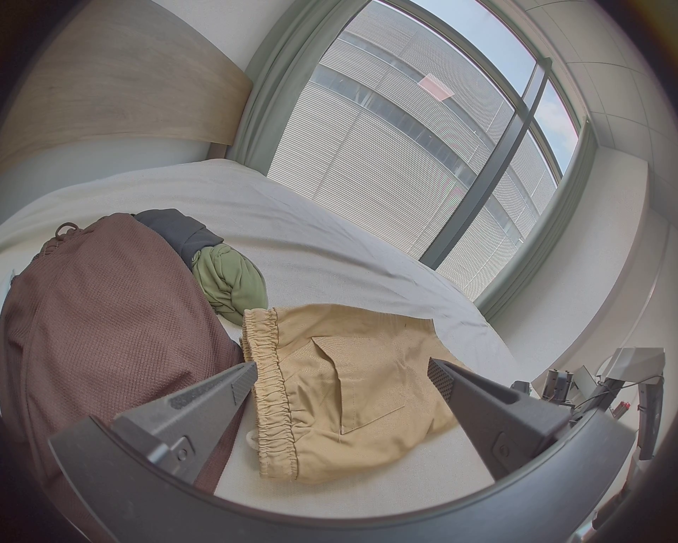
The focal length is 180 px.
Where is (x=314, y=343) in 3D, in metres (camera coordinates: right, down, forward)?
(-0.030, 0.085, 0.211)

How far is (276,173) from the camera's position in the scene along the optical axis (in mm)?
1046

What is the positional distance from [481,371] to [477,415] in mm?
590

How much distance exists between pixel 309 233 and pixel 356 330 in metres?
0.383

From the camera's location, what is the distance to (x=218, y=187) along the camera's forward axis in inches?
19.54

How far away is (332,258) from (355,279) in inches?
3.41

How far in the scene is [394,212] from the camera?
1.249 m

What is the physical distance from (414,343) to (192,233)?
0.450 meters

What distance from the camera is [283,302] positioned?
0.287 meters

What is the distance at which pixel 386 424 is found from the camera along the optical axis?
168 mm

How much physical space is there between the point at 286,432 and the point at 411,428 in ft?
0.508

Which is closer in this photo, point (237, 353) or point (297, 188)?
point (237, 353)

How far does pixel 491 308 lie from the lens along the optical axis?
1.468 m

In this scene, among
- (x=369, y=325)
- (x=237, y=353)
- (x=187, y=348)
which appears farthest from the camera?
(x=369, y=325)

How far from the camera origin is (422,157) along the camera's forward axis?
1.060m

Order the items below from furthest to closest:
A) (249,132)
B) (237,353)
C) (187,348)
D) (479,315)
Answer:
(479,315)
(249,132)
(237,353)
(187,348)

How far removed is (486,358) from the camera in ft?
1.714

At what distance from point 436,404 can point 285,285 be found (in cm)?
31.0

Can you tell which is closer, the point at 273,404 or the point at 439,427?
the point at 273,404

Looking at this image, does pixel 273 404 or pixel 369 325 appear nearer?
pixel 273 404

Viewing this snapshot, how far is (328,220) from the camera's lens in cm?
84.4

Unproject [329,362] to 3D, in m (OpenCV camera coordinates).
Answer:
(-0.010, 0.097, 0.183)

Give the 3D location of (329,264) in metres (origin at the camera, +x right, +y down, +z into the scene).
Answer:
(-0.025, -0.020, 0.467)
